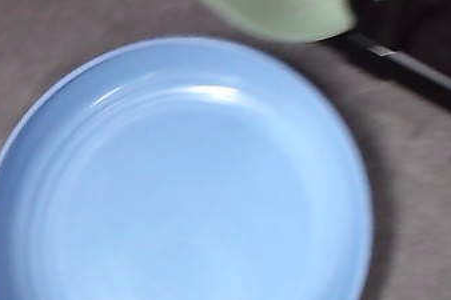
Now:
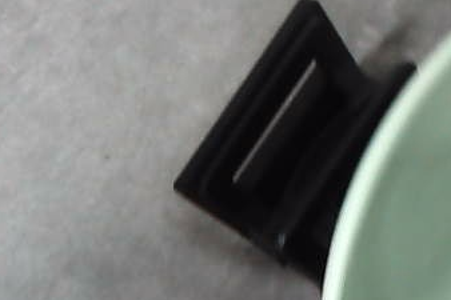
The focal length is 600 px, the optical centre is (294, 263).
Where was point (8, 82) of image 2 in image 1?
out of view
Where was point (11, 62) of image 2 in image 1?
out of view
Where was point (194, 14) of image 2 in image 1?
out of view
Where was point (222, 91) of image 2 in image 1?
out of view
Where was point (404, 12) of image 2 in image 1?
out of view
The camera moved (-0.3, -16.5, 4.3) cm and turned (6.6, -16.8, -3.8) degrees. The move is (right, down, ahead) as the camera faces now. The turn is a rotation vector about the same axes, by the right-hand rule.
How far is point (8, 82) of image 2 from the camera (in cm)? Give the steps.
Match in image 1: out of view, so can't triangulate
Depth ~ 49.1 cm
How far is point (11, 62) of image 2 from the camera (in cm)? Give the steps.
Match in image 1: out of view, so can't triangulate
Depth ~ 49.6 cm
